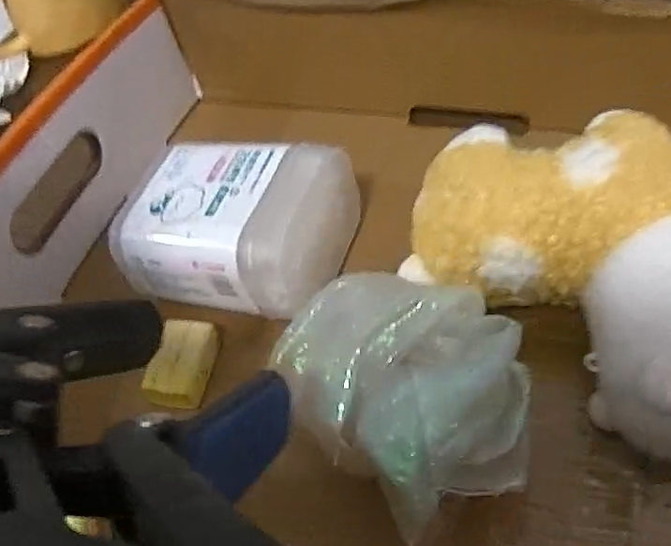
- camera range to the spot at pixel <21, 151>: 27.9 centimeters.
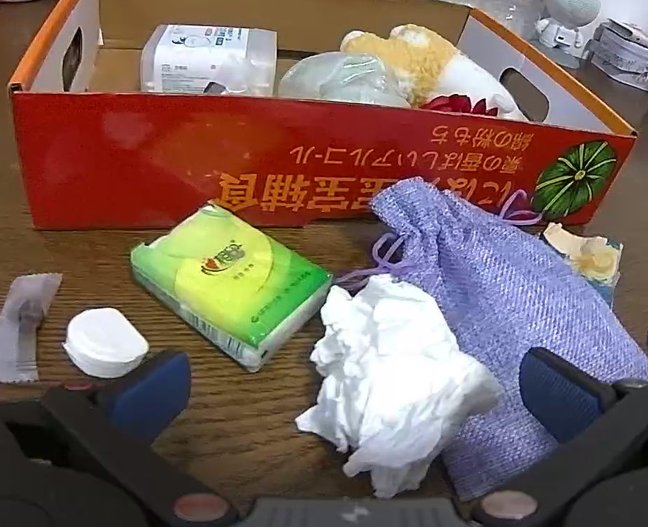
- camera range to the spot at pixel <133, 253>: 20.0 centimeters.
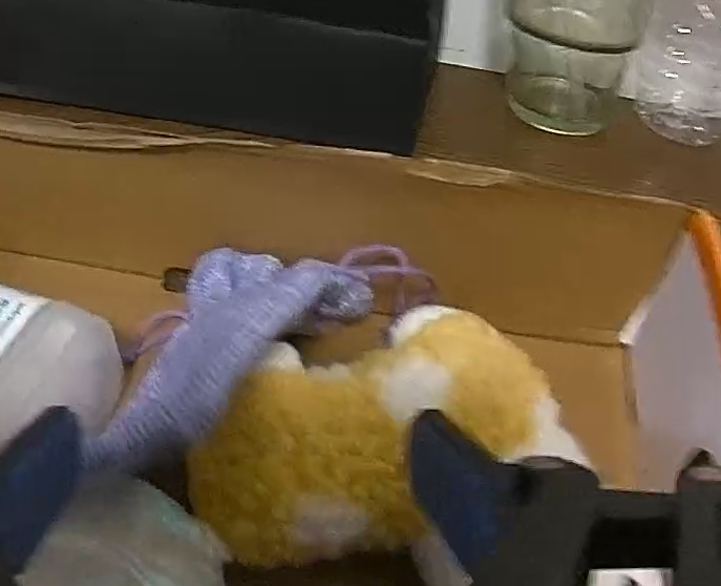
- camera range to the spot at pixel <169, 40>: 37.2 centimeters.
